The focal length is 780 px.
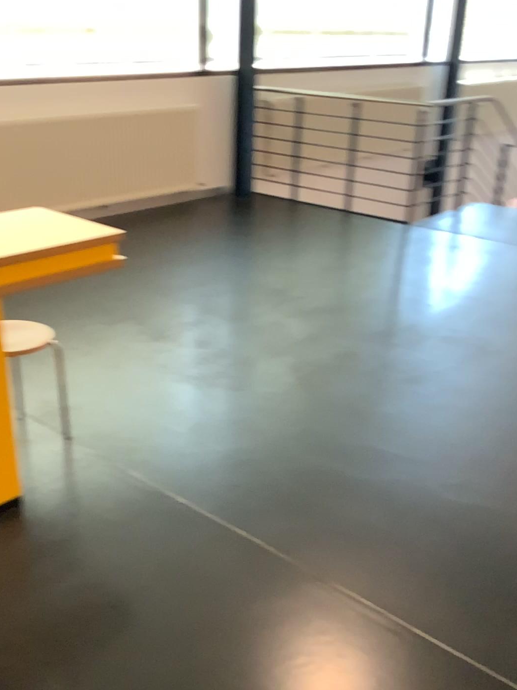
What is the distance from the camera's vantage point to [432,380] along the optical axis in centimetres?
384

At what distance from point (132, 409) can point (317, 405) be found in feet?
2.72

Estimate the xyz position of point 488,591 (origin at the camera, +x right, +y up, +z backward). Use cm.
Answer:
(70, -75, -238)

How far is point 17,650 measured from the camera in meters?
2.06

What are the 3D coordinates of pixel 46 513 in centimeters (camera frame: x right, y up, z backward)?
(-73, -58, -267)

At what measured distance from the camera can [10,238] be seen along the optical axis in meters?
2.57

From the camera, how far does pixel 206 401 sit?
352 centimetres

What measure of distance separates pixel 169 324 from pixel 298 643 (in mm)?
2536

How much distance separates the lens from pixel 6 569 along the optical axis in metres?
2.38

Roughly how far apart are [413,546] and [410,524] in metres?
0.13

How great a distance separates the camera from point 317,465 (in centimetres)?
305

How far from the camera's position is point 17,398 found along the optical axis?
3.52 meters

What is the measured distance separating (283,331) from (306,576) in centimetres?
213

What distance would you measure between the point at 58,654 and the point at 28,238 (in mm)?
1308

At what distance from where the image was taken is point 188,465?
3.00 metres

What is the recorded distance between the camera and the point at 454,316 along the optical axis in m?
4.69

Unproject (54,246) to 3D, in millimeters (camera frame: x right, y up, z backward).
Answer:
(-662, 319, -2545)

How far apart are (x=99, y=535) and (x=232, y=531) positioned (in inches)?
17.5
